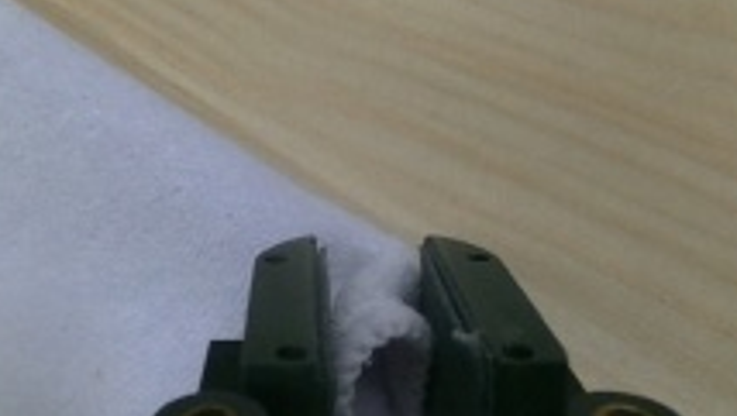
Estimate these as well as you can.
Pick the nearer of the surface at (297, 18) and the surface at (12, 376). the surface at (12, 376)
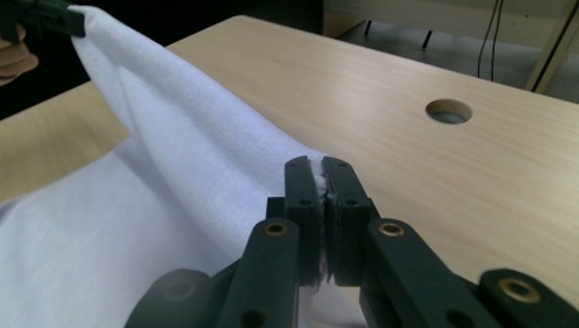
Pick the nearer of the surface at (82, 125) and the surface at (350, 159). the surface at (350, 159)
